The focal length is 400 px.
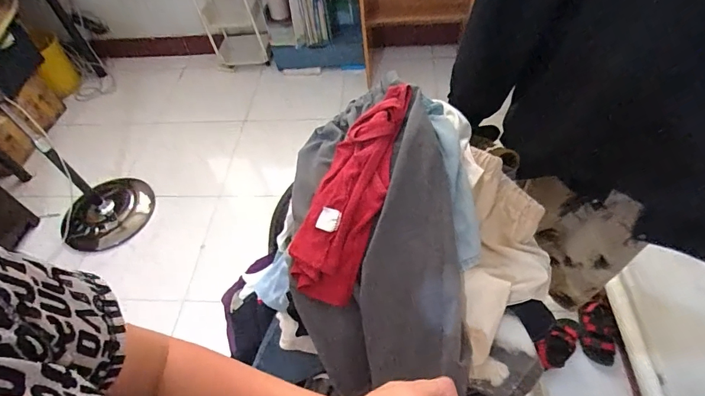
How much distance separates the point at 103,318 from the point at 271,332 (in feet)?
1.599

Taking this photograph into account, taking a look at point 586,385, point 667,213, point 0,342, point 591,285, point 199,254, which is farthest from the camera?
point 199,254

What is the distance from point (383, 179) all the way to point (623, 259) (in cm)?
62.3

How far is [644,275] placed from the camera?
1075 millimetres

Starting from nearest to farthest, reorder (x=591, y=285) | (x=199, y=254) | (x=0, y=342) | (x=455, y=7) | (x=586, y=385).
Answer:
(x=0, y=342) → (x=591, y=285) → (x=586, y=385) → (x=199, y=254) → (x=455, y=7)

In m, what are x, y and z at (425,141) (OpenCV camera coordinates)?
(0.113, -0.087, 0.624)

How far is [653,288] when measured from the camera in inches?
41.91

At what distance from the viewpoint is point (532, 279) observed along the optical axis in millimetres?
599

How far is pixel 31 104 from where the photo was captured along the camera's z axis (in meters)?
1.999

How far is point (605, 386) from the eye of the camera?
3.818ft

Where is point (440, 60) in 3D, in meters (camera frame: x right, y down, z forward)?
(0.471, -0.738, 2.168)

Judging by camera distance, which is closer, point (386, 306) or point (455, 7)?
point (386, 306)

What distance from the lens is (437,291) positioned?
0.591 metres

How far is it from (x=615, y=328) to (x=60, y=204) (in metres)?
2.230

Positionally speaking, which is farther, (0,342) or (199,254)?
(199,254)

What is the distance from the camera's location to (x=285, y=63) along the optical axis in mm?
2166

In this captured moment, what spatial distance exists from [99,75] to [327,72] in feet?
4.219

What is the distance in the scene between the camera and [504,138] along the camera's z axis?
780mm

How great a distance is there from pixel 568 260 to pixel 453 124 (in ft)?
1.830

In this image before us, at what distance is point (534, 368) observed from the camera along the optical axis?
1.917 ft

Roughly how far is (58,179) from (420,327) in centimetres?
189.3

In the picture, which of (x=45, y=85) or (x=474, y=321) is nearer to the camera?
(x=474, y=321)

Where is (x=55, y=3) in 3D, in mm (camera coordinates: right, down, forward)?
(-1510, -987, 2052)
